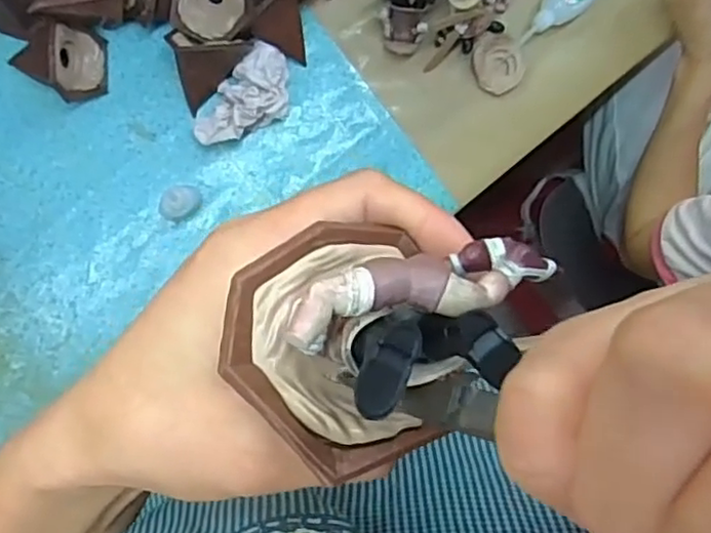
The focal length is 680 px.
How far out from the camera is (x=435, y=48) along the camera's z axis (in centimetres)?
60.5

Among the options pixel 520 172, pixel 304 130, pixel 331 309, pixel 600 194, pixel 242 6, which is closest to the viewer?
pixel 331 309

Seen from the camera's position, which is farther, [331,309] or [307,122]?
[307,122]

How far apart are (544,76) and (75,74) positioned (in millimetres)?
411

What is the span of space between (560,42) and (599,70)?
4.6cm

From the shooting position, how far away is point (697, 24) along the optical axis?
0.596m

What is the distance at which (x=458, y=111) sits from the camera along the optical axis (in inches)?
24.52

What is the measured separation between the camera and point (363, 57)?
0.605 metres

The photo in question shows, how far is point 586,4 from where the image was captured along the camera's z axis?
0.618m

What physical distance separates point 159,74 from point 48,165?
121 mm

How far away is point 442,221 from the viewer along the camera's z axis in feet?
0.614

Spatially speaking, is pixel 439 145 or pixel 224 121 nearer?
pixel 224 121

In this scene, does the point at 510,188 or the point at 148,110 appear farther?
the point at 510,188

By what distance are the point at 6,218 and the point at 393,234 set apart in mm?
478

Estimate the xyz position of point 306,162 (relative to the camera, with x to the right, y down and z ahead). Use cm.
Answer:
(-4.4, -9.2, 59.4)

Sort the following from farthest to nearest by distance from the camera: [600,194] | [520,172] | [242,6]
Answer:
[520,172]
[600,194]
[242,6]

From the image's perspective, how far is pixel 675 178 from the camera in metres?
0.659

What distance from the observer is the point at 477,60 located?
61.2 cm

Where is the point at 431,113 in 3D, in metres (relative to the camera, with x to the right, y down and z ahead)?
(0.069, -0.141, 0.623)

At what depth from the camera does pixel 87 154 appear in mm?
567

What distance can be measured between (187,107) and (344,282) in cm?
48.4

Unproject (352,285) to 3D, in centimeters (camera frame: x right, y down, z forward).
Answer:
(-0.1, 0.4, 13.1)

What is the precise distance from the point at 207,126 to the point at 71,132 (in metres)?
0.118
